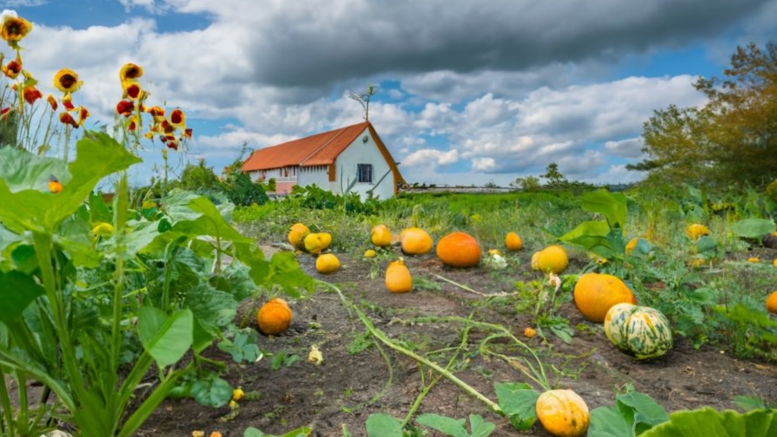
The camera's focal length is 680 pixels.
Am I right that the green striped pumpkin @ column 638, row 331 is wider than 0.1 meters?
yes
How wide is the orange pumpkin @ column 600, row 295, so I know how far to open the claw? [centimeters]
22.1 centimeters or so.
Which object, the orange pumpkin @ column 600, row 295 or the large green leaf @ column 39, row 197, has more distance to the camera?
The orange pumpkin is further.
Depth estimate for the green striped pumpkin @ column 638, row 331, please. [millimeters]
The depth is 2258 millimeters.
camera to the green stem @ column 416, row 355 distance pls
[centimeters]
It's roughly 191.5 centimeters from the lens.
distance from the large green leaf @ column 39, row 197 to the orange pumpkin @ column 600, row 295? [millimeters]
Somewhere around 2057 millimeters.
